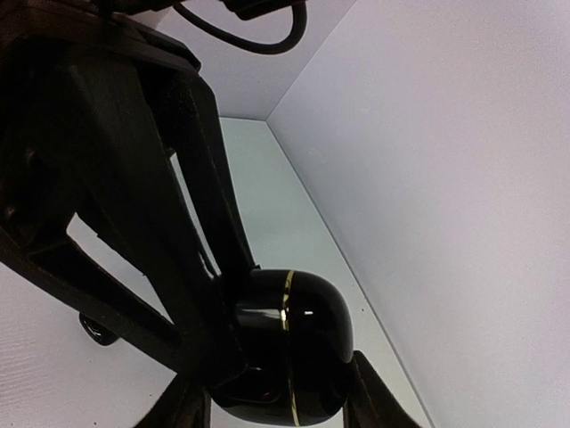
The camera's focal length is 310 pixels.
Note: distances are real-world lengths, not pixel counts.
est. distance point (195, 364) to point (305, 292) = 3cm
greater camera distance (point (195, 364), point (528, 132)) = point (528, 132)
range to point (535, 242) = 35cm
